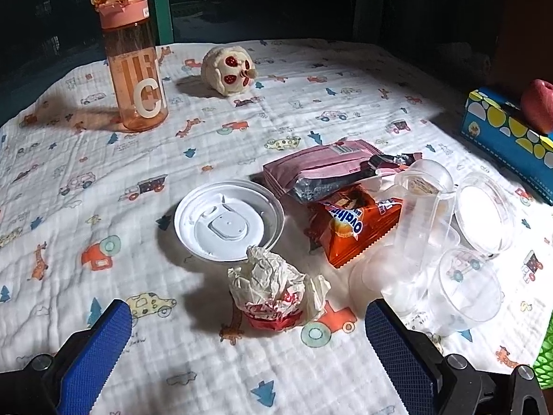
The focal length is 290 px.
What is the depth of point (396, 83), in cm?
52.0
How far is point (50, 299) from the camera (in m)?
0.216
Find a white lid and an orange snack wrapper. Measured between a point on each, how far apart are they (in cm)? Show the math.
White lid: pixel (224, 218), depth ≈ 26.9 cm
Orange snack wrapper: pixel (349, 220), depth ≈ 20.1 cm
Offset across the image ≈ 9.5 cm
Depth offset = 26.9 - 20.1 = 6.8 cm
Straight-line distance = √(offset across the image² + depth offset²) = √(9.5² + 6.8²) = 11.7 cm
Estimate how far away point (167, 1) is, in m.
0.462
